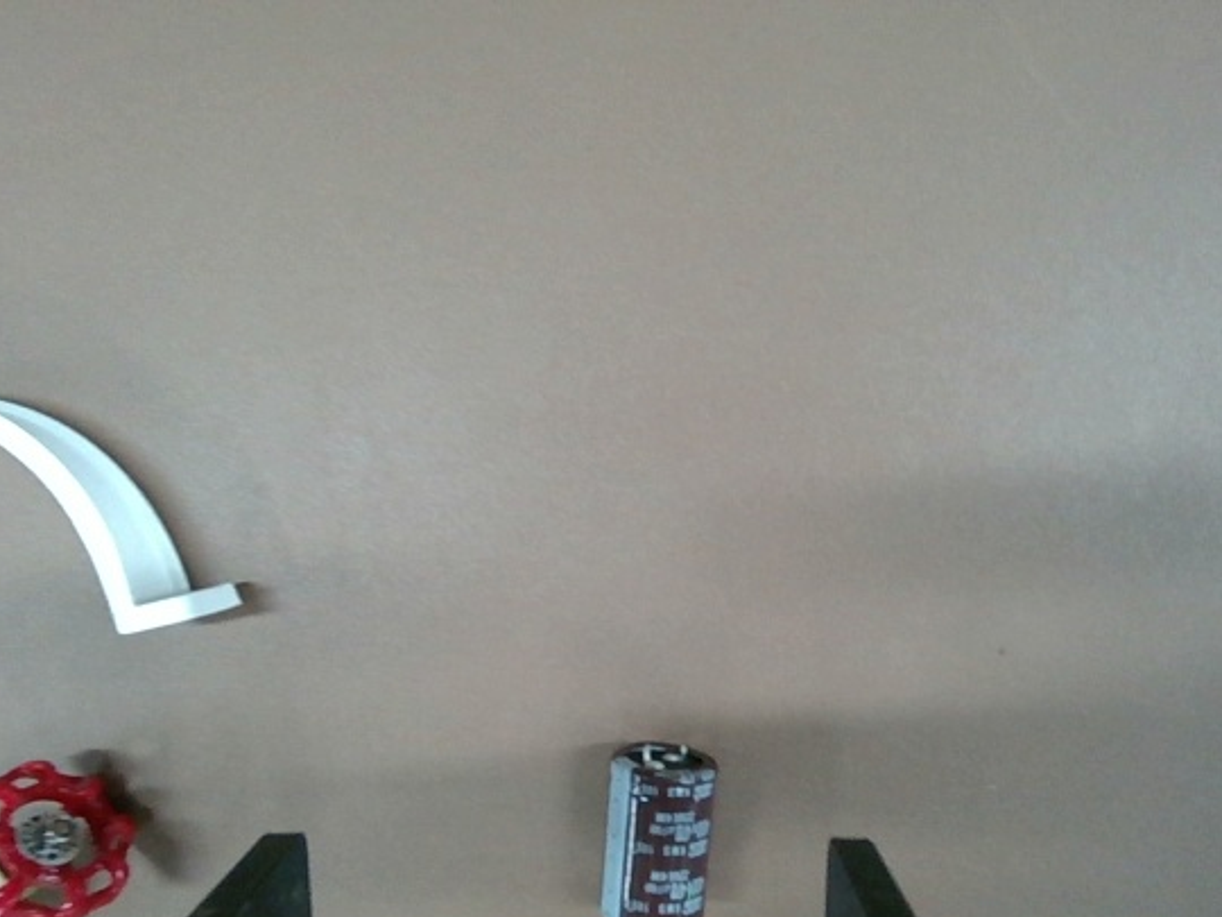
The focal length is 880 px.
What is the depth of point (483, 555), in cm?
26.4
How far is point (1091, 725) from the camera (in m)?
0.249
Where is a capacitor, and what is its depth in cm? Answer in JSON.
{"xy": [664, 782], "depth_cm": 23.3}
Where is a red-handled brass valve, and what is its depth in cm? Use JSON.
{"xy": [35, 850], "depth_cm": 24.8}
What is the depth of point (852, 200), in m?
0.246
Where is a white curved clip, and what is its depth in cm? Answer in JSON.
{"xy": [150, 594], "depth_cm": 25.9}
